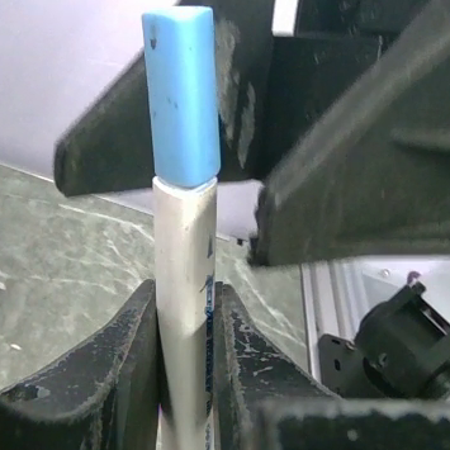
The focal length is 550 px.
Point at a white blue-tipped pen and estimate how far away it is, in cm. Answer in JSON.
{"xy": [180, 28], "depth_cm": 8.7}
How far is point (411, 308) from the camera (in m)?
0.455
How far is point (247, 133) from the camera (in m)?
0.177
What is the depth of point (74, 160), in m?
0.131
